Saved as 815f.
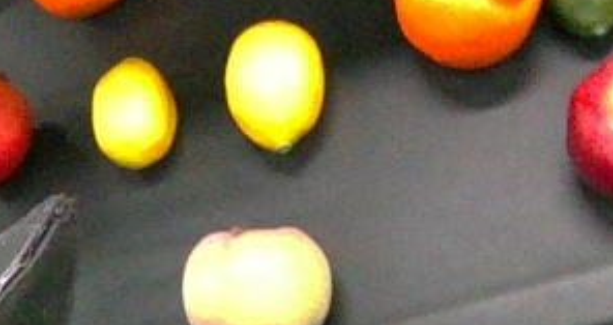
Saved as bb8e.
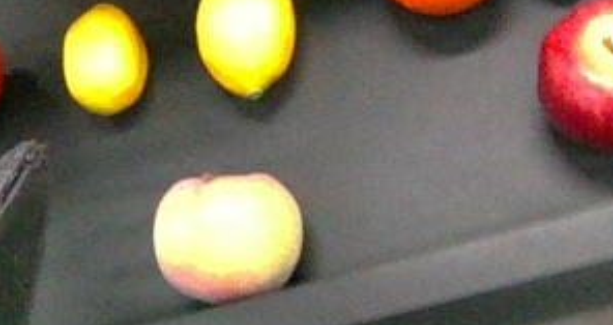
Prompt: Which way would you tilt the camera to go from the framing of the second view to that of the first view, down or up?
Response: up

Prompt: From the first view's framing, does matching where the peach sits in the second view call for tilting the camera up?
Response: no

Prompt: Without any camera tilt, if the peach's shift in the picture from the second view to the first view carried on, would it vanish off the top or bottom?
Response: bottom

